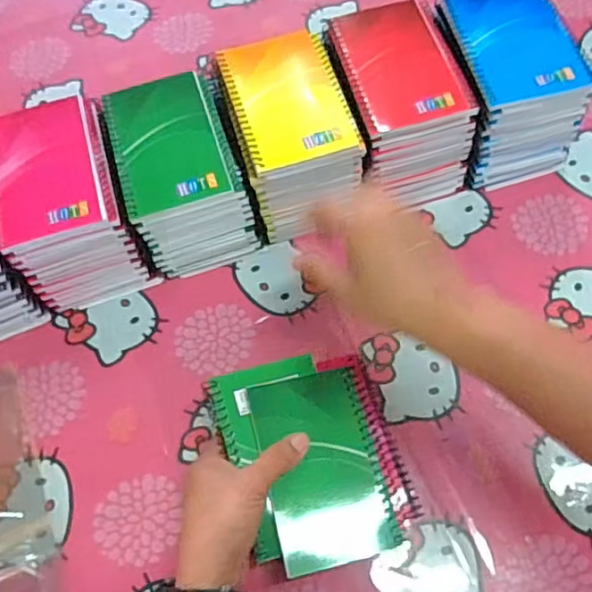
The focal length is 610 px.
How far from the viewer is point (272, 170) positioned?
0.461m

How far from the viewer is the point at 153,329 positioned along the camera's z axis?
53.1 cm

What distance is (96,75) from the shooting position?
664mm

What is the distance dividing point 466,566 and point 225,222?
319 mm

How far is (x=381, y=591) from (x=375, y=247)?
25.0 centimetres

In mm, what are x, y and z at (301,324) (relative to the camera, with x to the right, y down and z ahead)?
(5, 25, 524)

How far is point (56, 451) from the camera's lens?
0.487 metres

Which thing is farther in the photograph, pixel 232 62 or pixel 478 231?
pixel 478 231

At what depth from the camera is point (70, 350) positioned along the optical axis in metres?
0.523

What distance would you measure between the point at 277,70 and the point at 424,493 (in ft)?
1.150

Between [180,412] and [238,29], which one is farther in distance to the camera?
[238,29]

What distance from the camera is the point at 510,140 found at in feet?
1.701

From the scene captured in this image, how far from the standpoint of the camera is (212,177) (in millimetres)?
467

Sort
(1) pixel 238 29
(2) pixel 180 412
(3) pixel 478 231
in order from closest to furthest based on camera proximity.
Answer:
(2) pixel 180 412 → (3) pixel 478 231 → (1) pixel 238 29

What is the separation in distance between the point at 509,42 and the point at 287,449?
0.368 m

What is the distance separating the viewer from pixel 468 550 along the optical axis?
0.439 metres

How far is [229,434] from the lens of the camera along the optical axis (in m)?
0.439

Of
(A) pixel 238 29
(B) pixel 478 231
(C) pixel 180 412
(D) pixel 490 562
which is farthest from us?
(A) pixel 238 29

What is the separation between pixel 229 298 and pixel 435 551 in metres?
0.262

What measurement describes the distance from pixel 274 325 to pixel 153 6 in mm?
432

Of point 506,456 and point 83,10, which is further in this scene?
point 83,10

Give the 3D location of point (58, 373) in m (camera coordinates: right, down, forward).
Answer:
(-0.200, 0.065, 0.514)

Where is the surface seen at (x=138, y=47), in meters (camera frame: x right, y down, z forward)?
(-0.174, -0.275, 0.679)
